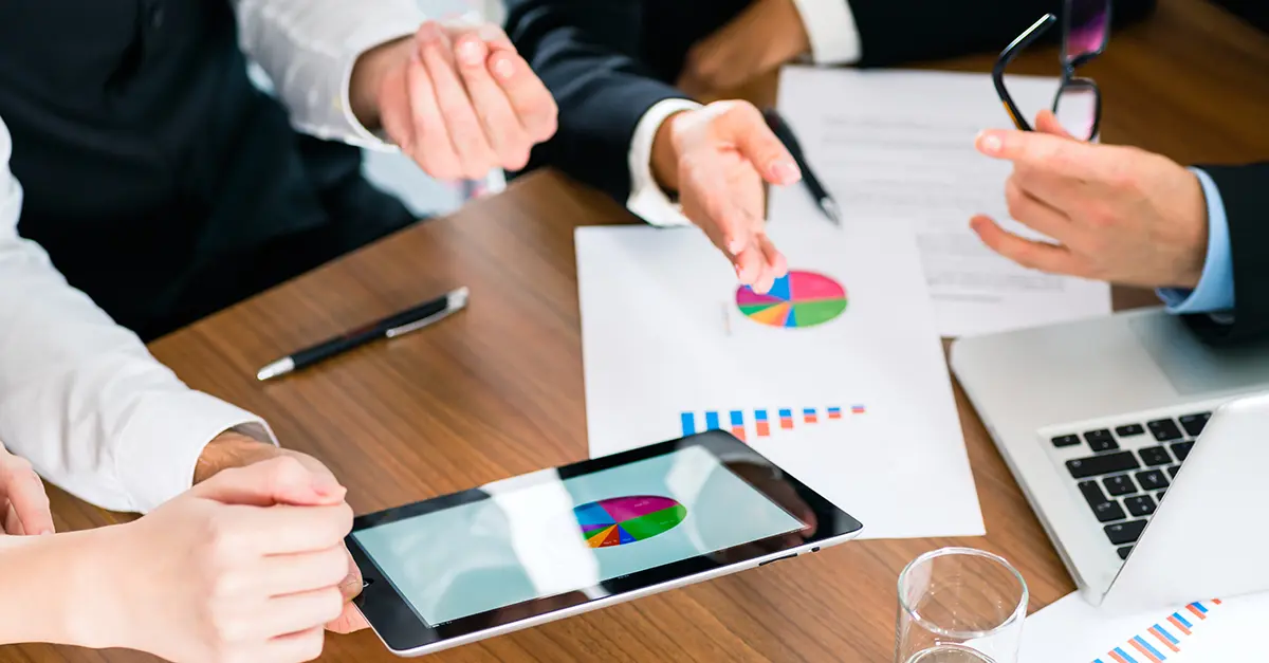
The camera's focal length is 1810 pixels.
the tablet long side (millimetres) ... 229
the white shirt cuff at [176, 443] width, estimated (millimetres) ... 72
longest extent of the black pen at [369, 334] (millimetres) ... 135
the white shirt cuff at [176, 443] distance from the laptop keyboard at [1128, 471] (millimetres) ... 509
